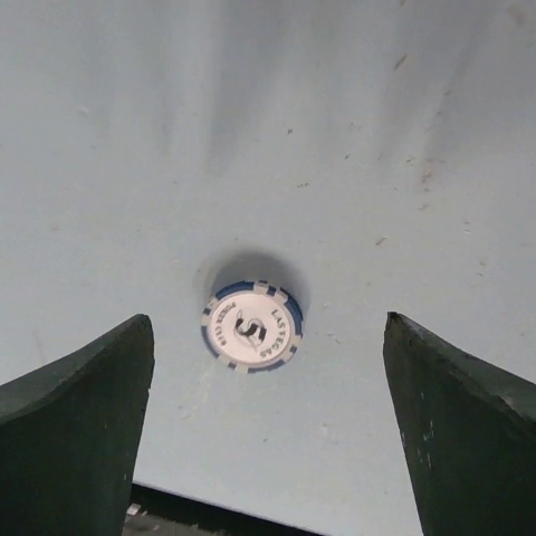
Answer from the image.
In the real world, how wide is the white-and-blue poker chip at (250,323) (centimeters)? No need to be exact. Close to 4 cm.
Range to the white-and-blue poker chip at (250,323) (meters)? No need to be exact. Depth: 0.19 m.
